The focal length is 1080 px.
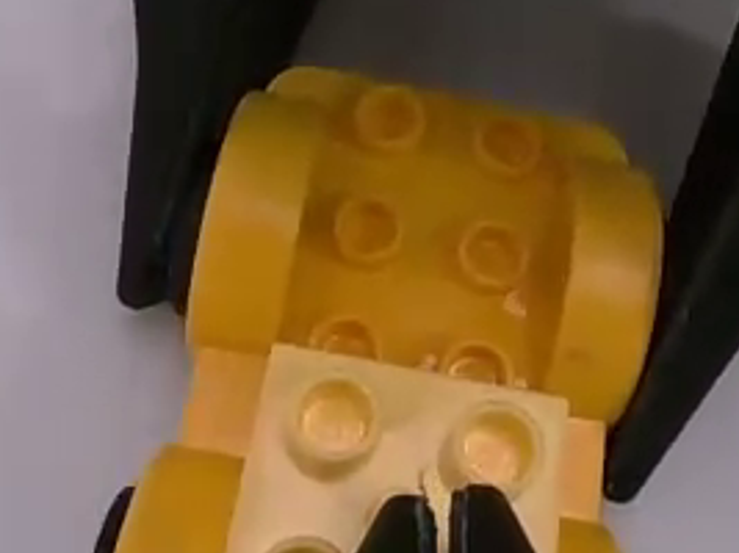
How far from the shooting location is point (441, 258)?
5.42 inches

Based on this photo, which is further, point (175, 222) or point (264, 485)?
point (175, 222)

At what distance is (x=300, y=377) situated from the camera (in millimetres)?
111

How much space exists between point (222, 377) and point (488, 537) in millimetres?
56

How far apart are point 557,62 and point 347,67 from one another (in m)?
0.035

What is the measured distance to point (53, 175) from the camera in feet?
0.521

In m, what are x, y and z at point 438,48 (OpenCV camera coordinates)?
(0.011, -0.037, 0.173)

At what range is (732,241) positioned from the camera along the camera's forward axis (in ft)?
0.397

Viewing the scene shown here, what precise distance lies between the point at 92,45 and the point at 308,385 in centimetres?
8.2

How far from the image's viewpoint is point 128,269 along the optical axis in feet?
0.485

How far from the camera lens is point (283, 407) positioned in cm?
11.0

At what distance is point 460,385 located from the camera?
110 mm

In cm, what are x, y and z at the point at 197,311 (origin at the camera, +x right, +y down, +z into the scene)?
(-2.1, 0.4, 13.4)

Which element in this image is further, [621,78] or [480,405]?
[621,78]

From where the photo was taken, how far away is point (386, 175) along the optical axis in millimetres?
140

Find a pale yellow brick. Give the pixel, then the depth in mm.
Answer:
(380, 435), 107 mm

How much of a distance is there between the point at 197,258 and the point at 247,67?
0.095 feet

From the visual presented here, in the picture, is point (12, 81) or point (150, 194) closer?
point (150, 194)
